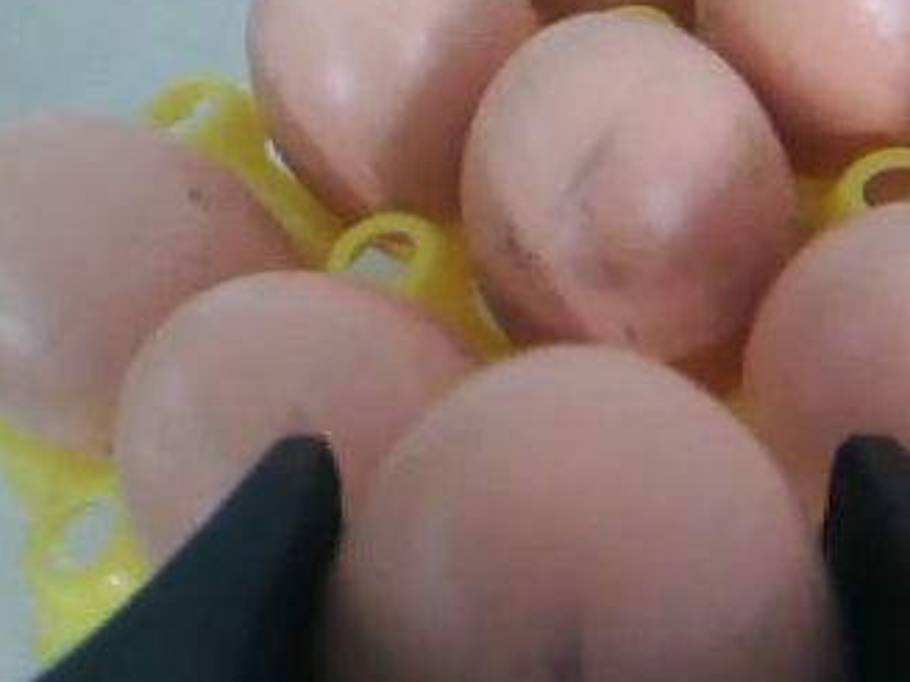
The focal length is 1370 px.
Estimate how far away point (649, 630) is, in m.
0.085
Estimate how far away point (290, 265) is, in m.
0.178
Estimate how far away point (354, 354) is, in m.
0.140
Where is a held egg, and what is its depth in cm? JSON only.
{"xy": [585, 677], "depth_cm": 8.3}
